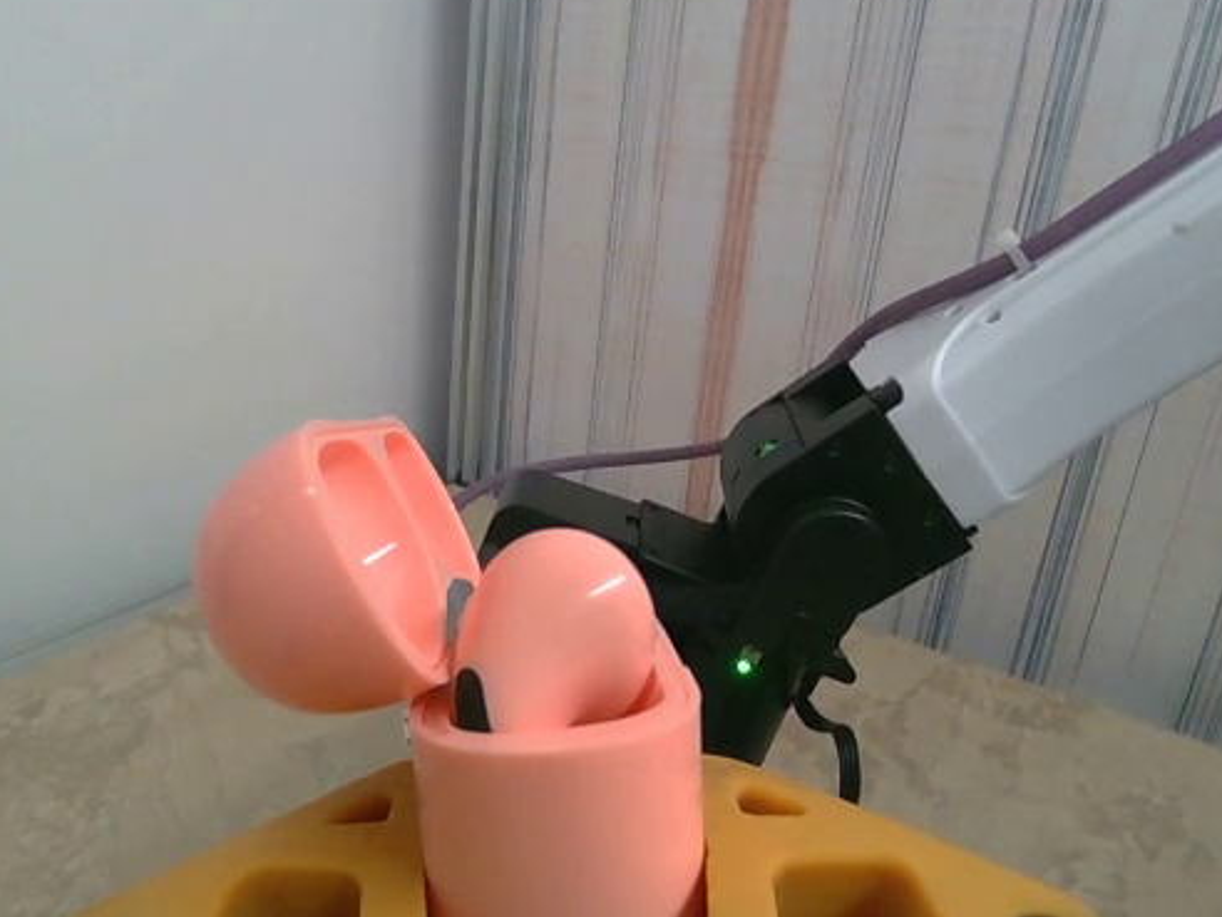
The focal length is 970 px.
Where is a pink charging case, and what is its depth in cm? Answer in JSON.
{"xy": [562, 831], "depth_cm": 6.1}
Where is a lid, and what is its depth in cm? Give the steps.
Pixel: (331, 547)
Endpoints: (271, 448), (397, 699)
Size in pixels = sqrt((397 - 271)^2 + (699 - 448)^2) = 281 px
Real size: about 2.0 cm
Distance = focal length * real size / size in pixels = 970 * 2.0 / 281 = 6.9 cm
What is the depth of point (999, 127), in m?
0.691
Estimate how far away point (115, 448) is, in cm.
74.2
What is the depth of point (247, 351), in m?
0.823
